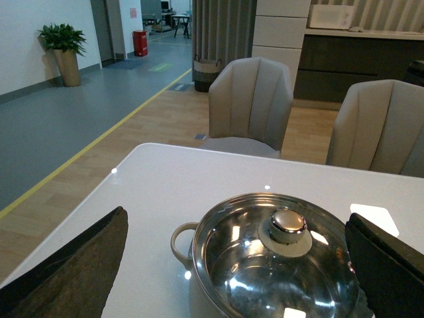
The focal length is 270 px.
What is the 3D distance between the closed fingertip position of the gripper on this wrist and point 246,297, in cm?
34.9

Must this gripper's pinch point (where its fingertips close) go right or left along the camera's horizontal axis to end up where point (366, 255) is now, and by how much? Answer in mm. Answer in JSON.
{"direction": "right", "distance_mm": 43}

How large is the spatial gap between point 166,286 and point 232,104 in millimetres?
1223

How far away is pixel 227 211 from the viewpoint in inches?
17.06

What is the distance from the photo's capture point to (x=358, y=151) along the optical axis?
1172 millimetres

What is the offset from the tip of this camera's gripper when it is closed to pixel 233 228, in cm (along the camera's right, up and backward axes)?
(2.7, -8.6, -33.5)

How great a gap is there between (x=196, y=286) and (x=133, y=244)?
0.836 feet

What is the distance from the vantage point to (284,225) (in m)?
0.34

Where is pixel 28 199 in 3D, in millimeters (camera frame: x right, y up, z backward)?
(-1257, -252, -1793)

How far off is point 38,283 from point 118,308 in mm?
424

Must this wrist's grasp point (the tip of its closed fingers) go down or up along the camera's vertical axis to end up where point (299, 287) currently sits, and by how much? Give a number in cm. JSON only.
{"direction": "down", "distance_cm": 16.9}

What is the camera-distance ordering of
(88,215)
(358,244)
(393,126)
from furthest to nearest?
1. (393,126)
2. (88,215)
3. (358,244)

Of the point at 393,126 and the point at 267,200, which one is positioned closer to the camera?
the point at 267,200

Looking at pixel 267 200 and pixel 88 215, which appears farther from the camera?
pixel 88 215

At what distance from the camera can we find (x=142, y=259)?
50.7 cm

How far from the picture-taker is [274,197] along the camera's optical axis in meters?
0.45

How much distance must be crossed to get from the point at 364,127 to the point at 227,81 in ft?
2.38

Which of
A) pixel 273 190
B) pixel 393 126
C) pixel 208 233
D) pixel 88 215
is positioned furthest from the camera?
pixel 393 126

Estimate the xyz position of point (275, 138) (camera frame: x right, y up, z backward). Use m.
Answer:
(0.357, 0.138, -1.475)

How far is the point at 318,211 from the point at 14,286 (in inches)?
16.80

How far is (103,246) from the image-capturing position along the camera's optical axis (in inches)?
3.14

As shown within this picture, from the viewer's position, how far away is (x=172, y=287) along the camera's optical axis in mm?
459

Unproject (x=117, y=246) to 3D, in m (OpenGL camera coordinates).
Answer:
(-0.032, -0.029, -0.090)

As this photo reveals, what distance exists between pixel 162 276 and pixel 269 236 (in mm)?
234

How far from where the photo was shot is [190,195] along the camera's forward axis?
70.0 cm

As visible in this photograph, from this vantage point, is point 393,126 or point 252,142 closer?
point 393,126

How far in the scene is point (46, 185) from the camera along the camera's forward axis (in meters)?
1.93
